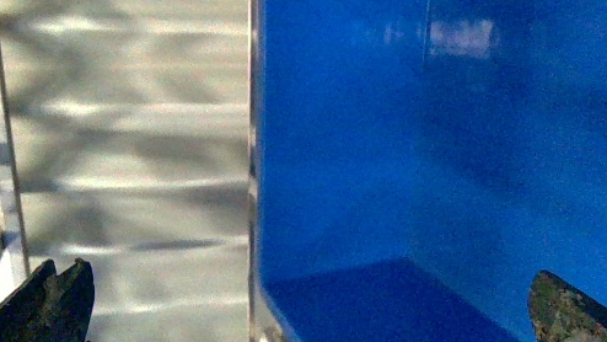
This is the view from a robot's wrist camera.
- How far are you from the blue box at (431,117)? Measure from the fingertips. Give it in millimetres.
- 426 millimetres in a straight line.
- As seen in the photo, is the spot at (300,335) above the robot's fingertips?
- No.
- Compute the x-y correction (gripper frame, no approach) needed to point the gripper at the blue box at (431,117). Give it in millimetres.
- Shift 151 millimetres right and 129 millimetres down.
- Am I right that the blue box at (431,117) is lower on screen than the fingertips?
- No.
